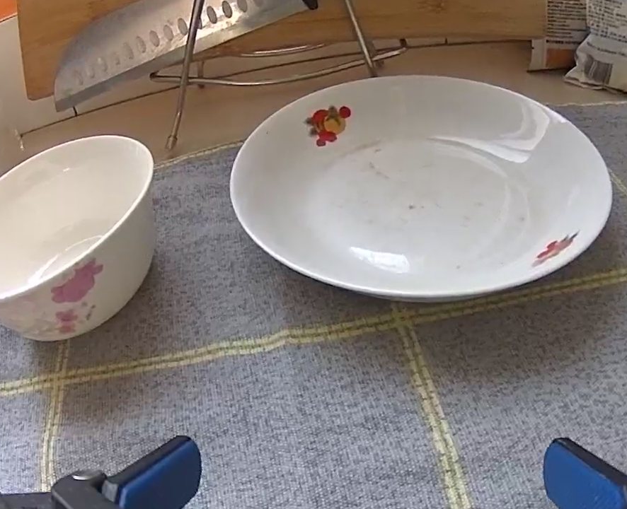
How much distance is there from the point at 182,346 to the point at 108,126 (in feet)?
0.811

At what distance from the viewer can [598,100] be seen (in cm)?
34.5

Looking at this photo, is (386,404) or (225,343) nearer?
(386,404)

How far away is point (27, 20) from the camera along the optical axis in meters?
0.304

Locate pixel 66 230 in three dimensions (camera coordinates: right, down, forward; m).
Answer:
(-0.131, -0.015, 0.261)

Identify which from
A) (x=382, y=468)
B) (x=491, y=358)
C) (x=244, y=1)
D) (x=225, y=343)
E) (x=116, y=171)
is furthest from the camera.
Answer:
(x=244, y=1)

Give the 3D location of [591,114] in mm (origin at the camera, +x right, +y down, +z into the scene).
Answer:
(191, -104, 327)

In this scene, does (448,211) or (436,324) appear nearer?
(436,324)

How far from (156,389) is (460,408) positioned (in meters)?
0.121

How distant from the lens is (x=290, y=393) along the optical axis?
196mm

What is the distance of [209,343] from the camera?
0.219 meters

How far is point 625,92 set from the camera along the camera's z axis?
0.355 meters

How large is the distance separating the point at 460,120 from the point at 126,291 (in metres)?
0.207

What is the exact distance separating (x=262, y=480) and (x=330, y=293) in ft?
0.289

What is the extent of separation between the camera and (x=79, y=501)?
0.269 feet

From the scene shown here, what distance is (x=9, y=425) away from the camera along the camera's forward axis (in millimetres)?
199

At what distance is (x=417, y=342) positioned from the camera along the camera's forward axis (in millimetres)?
207

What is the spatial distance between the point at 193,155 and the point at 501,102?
7.48 inches

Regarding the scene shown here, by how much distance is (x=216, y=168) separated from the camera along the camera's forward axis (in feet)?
1.032

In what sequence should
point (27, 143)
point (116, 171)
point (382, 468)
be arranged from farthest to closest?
point (27, 143)
point (116, 171)
point (382, 468)

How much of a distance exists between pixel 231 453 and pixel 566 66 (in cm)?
38.0

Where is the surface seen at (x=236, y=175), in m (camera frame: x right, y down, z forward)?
(-0.037, -0.038, 0.251)

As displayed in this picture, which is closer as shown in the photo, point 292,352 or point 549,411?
point 549,411
